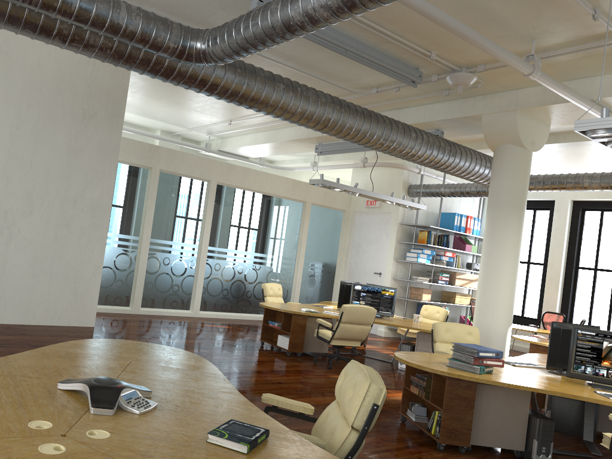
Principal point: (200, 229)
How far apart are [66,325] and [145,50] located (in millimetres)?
4823

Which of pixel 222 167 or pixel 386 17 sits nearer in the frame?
pixel 386 17

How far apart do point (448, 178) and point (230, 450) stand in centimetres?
1293

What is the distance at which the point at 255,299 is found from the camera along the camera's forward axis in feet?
41.6

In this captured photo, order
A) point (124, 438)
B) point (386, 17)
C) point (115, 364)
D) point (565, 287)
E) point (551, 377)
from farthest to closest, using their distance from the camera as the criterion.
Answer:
1. point (565, 287)
2. point (386, 17)
3. point (551, 377)
4. point (115, 364)
5. point (124, 438)

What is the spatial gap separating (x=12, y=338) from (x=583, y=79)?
27.2 feet

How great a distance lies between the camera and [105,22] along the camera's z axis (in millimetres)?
4741

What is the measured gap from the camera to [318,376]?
24.0ft

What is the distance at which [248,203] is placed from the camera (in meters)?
12.4

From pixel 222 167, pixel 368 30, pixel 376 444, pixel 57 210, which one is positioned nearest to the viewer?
pixel 376 444

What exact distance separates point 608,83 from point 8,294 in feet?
28.4

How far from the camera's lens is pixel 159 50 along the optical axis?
5124 millimetres

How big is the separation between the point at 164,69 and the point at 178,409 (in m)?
3.99

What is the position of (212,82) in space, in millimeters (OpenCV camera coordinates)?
(139, -1662, 5979)

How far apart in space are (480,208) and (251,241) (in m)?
6.41

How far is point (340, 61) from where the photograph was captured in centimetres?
755

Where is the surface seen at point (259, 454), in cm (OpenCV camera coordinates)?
(25, 94, 222)

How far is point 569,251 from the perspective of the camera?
1316cm

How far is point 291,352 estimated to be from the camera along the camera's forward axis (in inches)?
352

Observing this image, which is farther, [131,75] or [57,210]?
[131,75]

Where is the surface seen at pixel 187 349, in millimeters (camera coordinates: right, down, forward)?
(-183, 1805, 7984)

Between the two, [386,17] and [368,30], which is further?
[368,30]

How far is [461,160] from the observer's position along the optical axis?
8559 mm
